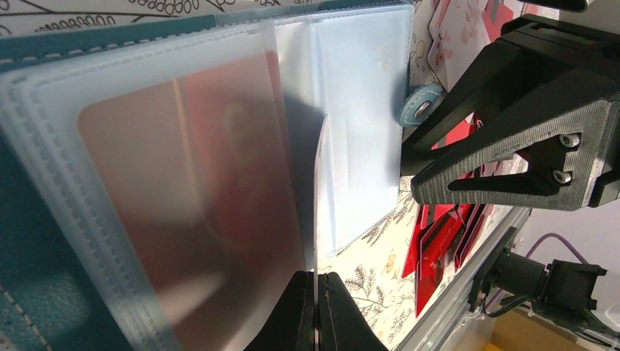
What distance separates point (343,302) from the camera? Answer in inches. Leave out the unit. 2.8
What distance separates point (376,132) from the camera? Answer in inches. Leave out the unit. 5.4
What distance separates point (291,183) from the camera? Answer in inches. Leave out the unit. 4.3
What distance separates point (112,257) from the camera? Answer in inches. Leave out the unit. 2.6
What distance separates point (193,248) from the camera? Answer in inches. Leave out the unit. 3.3
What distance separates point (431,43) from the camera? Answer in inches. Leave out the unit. 6.6
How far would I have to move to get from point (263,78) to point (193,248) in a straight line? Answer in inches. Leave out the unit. 1.9
